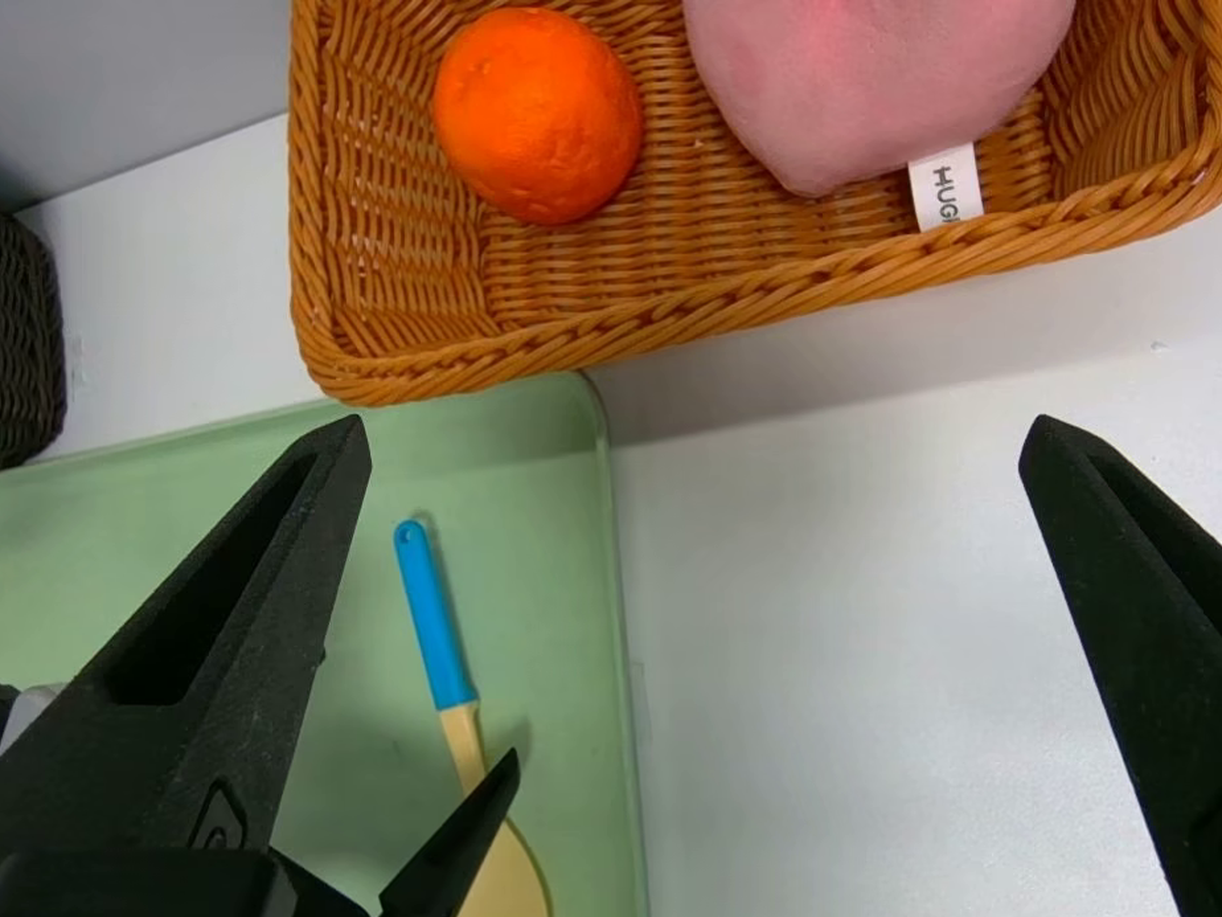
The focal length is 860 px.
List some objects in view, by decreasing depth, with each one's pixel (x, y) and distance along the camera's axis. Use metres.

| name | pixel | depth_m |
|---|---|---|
| orange fruit | [537, 114] | 0.290 |
| pink plush toy | [827, 95] | 0.263 |

